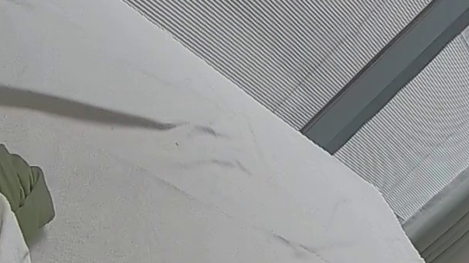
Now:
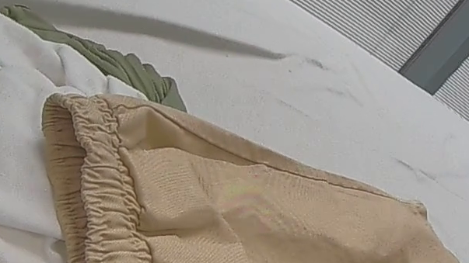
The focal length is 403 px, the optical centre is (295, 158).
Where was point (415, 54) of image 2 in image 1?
[322, 111]
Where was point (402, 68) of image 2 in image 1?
[305, 126]
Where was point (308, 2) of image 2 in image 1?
[217, 56]
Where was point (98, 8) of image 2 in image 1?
out of view
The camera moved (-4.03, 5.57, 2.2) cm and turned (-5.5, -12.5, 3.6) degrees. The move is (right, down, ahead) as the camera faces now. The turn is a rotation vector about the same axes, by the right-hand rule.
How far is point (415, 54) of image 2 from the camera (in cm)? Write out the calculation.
Match in image 1: (322, 111)
Lens distortion: too large to triangulate
Depth ≈ 149.6 cm
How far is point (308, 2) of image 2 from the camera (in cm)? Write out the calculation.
Match in image 1: (217, 56)
Lens distortion: too large to triangulate
Depth ≈ 126.0 cm
